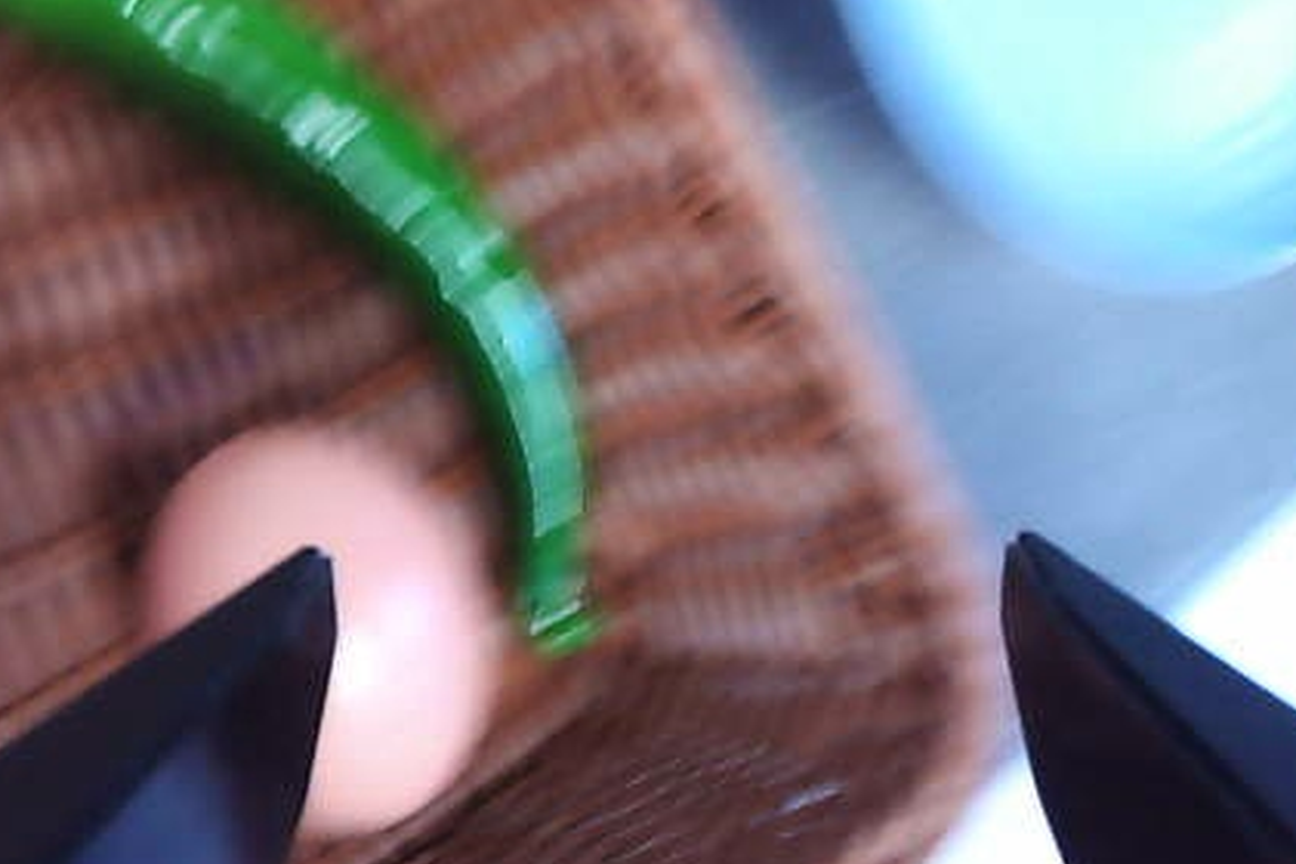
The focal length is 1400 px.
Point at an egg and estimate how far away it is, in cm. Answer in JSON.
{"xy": [276, 489], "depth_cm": 19.7}
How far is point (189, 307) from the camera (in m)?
0.229
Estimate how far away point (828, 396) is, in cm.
22.9
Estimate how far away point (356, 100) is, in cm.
21.7
